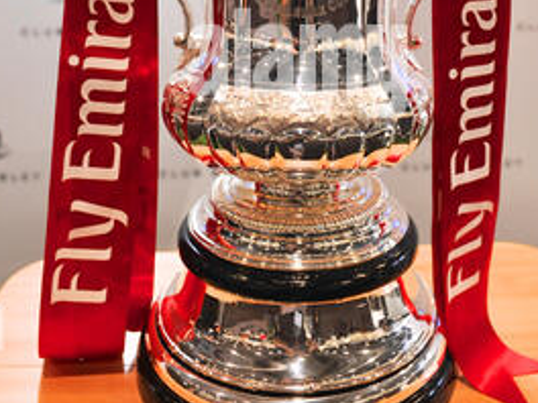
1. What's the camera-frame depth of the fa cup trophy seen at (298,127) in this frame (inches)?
Estimated at 24.4 in.
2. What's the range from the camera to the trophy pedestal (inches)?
It's about 25.4 in away.
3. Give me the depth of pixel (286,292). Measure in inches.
That's 25.3 in.
